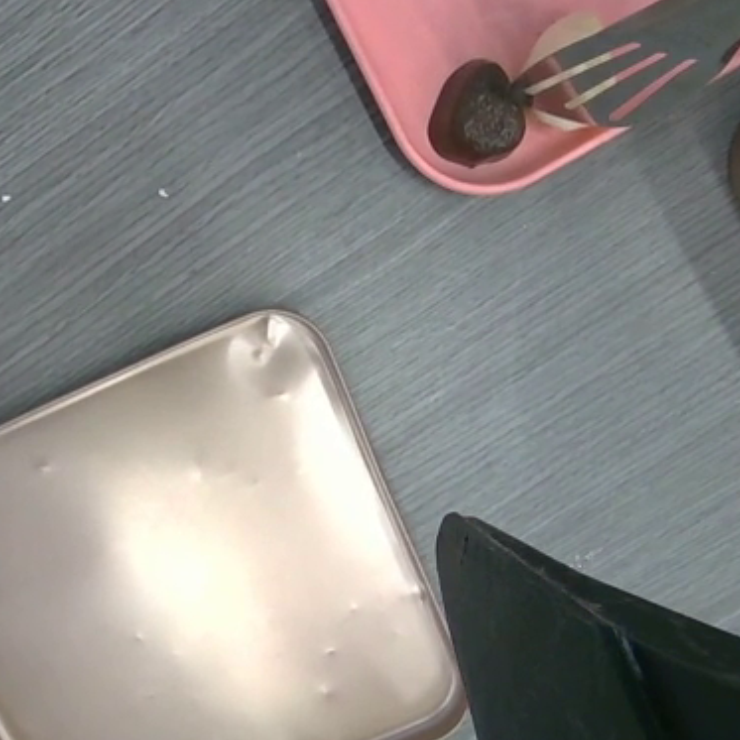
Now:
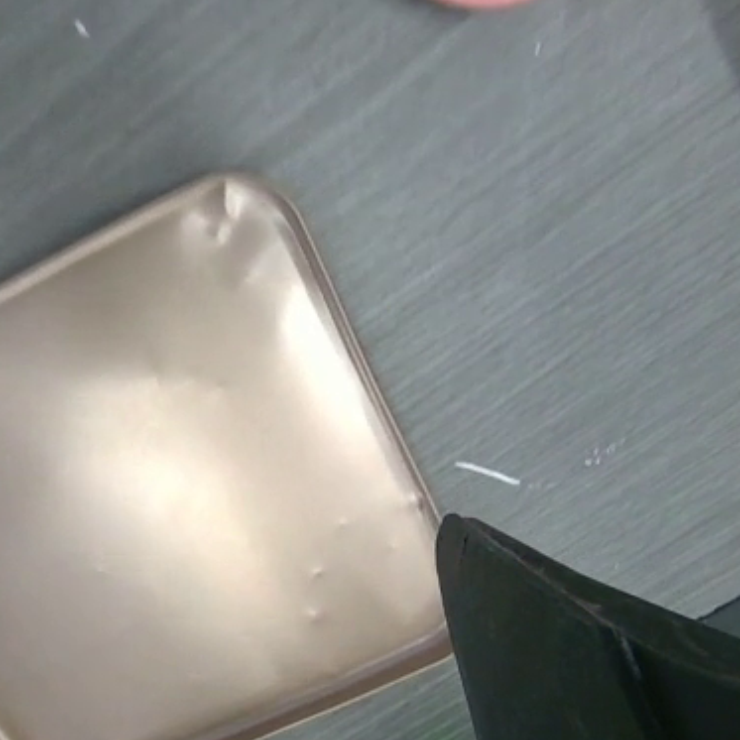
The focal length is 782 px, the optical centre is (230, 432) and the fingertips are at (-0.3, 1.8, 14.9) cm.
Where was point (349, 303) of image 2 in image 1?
[366, 418]
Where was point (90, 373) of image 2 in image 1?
[145, 464]
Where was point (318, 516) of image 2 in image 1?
[332, 601]
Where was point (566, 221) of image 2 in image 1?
[549, 360]
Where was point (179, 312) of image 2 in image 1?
[223, 418]
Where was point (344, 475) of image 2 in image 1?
[356, 565]
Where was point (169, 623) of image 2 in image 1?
[196, 690]
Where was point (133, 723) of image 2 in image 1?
out of view
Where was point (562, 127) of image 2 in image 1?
[545, 287]
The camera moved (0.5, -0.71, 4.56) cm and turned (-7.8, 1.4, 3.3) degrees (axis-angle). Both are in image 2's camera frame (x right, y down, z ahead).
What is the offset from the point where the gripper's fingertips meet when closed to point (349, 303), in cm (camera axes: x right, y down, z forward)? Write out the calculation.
Match in image 1: (366, 418)
Lens distortion: small
With the camera's turn undone = (366, 418) rotated by (7.8, -1.4, -3.3) degrees = (344, 304)
Shift in x = 344 - 349 = -5 px, too small to triangulate
Estimated depth ≈ 24.3 cm
Right of the camera = (x - centre x) * depth / focal length = (349 - 230) * 24.3 / 782 = 3.7 cm
Down from the camera = (y - centre y) * depth / focal length = (303 - 432) * 24.3 / 782 = -4.0 cm
Offset = (right, down, depth) - fingertips = (3.7, -4.0, 24.3) - (-0.3, 1.8, 14.9) = (4.0, -5.8, 9.4) cm
Would closing now pinch that exact spot? no
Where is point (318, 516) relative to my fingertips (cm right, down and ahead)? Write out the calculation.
Match in image 1: (332, 601)
Lens distortion: small
With the camera's turn undone = (332, 601) rotated by (7.8, -1.4, -3.3) degrees = (317, 486)
Shift in y = 486 - 516 = -30 px
Pixels from centre = 486 - 432 = 54 px
Depth = (focal length * move down - pixels from centre * move ahead) / shift = (782 * (-0.71) - 54 * 4.56) / (-30) = (-555.22 - 246.24) / (-30) = -801.46 / (-30) = 26.7 cm
Right of the camera = (x - centre x) * depth / focal length = (318 - 230) * 26.7 / 782 = 3.0 cm
Down from the camera = (y - centre y) * depth / focal length = (516 - 432) * 26.7 / 782 = 2.9 cm
Offset = (right, down, depth) - fingertips = (3.0, 2.9, 26.7) - (-0.3, 1.8, 14.9) = (3.3, 1.1, 11.8) cm
Would closing now pinch that exact spot? no
